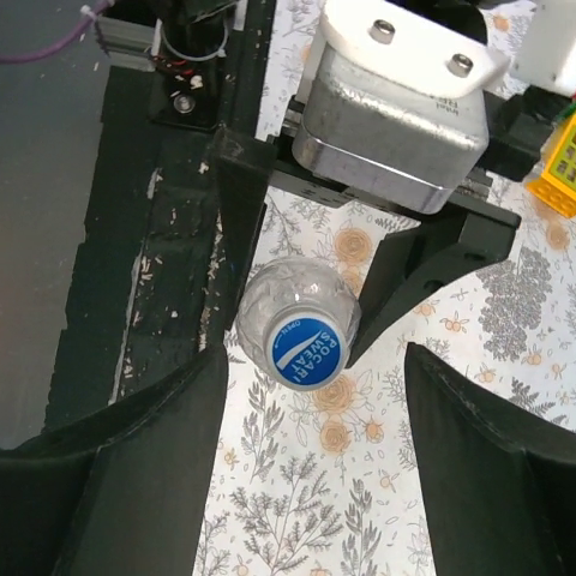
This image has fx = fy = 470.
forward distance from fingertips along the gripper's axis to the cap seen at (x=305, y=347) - 0.5 in
